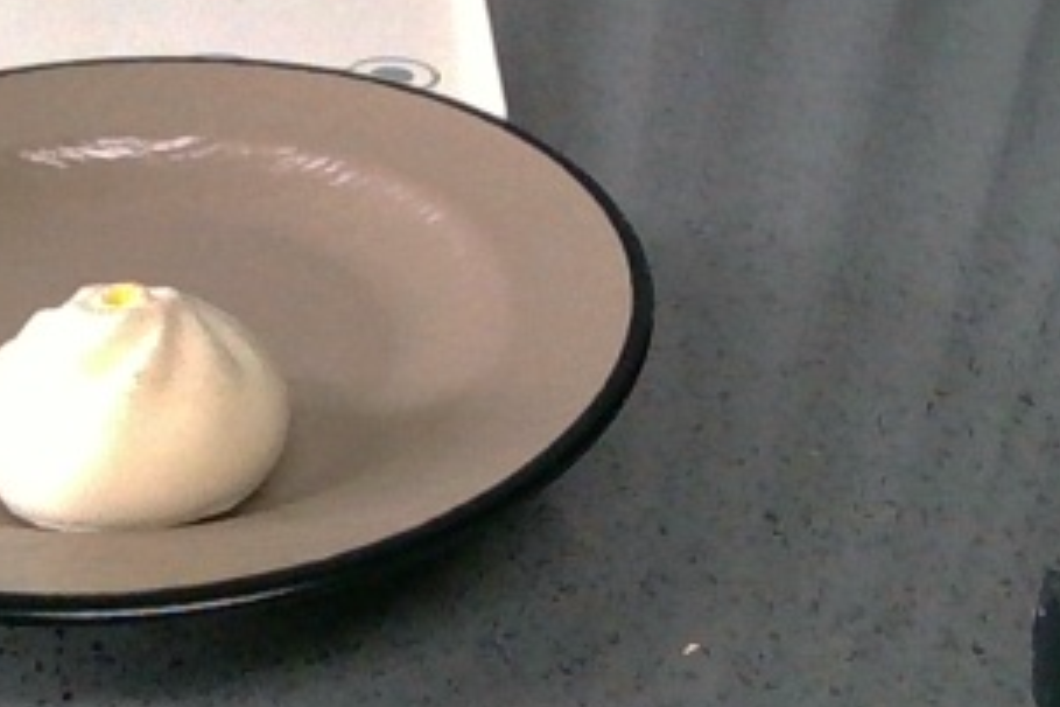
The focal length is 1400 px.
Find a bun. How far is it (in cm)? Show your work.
Pixel: (131, 411)
Edges: (129, 285), (129, 530)
Apparent size = 530 - 285 = 245 px
Physical size ≈ 4.5 cm
Distance from the camera = focal length · physical size / apparent size = 1400 · 4.5 / 245 = 25.7 cm
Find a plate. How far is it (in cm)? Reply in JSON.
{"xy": [397, 229], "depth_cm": 35.6}
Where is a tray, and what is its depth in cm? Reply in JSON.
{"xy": [82, 1], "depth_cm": 60.8}
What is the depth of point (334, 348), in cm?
33.6
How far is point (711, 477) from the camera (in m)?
0.32
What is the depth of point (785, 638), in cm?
27.5
